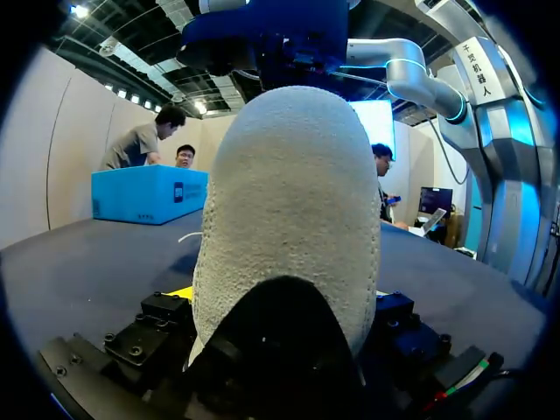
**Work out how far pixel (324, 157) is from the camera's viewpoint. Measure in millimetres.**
71 mm from the camera.

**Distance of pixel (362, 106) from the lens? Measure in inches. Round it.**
61 in or so.

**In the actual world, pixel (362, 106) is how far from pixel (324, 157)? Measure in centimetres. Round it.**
Straight line: 203 cm.

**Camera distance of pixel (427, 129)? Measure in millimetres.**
Approximately 2412 mm.

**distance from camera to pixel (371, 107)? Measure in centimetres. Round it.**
The camera is 149 cm from pixel (371, 107).

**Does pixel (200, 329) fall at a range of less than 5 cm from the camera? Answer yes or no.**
No

